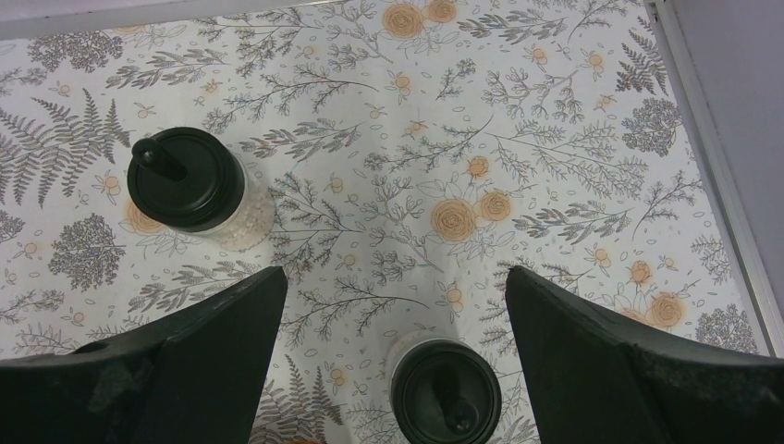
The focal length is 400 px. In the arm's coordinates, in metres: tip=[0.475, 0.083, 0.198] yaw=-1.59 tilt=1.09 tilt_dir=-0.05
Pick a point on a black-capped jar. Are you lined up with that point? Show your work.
Black-capped jar: at (194, 190)
Where the gripper would land if it went straight down: (384, 295)
Error right in the picture ≈ -0.115 m
Error up in the picture ≈ 0.057 m
Picture right, in the arm's axes = (cos(yaw), sin(yaw)) = (cos(-1.59), sin(-1.59)) = (-0.019, -1.000)
Picture up, in the arm's axes = (-sin(yaw), cos(yaw)) = (1.000, -0.019)
Move = error right * picture right + error up * picture up = -0.115 * (-0.019, -1.000) + 0.057 * (1.000, -0.019) = (0.059, 0.114) m
New position = tip + move = (0.475, 0.083) + (0.059, 0.114) = (0.534, 0.197) m
Distance to move = sqrt(0.059^2 + 0.114^2) = 0.128 m
Lined up (within 0.02 m)? 0.128 >= 0.02, so no
